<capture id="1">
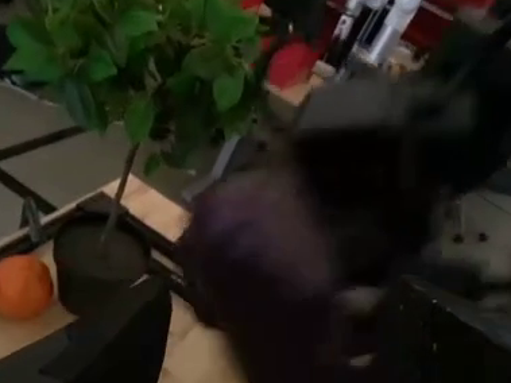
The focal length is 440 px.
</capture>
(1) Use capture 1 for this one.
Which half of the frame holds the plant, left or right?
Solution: left
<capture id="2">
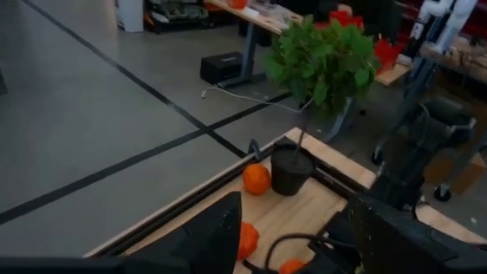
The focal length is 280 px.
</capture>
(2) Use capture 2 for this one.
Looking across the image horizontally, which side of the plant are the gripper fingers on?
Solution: left
